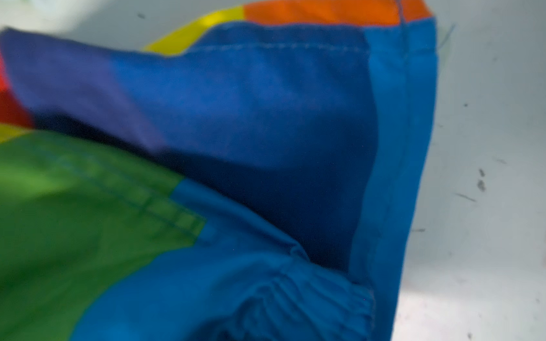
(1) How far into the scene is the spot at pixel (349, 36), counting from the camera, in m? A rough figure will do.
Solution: 0.09 meters
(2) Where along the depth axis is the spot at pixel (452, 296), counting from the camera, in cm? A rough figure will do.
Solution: 10 centimeters
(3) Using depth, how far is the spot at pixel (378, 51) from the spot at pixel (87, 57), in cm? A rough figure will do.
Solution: 12 centimeters
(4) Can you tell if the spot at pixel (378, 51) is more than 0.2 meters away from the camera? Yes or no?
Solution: no
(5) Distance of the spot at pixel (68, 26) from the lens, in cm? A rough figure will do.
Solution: 11 centimeters
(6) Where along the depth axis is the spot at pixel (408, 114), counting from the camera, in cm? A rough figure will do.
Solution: 9 centimeters
